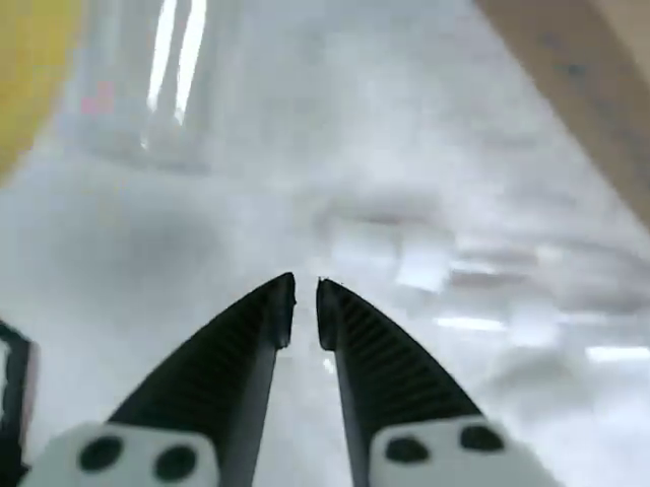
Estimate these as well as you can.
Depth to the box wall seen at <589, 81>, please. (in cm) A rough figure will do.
The depth is 15cm.
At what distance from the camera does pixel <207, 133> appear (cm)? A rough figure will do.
16cm.
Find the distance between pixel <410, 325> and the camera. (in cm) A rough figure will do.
18cm.
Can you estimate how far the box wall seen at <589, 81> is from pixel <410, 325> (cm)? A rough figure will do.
About 10cm, straight-line.
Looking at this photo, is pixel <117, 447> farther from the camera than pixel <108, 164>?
No
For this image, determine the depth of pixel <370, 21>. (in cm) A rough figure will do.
Approximately 15cm.
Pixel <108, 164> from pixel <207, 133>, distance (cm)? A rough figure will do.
My estimate is 4cm.
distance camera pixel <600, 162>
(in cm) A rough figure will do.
It's roughly 16cm from the lens.
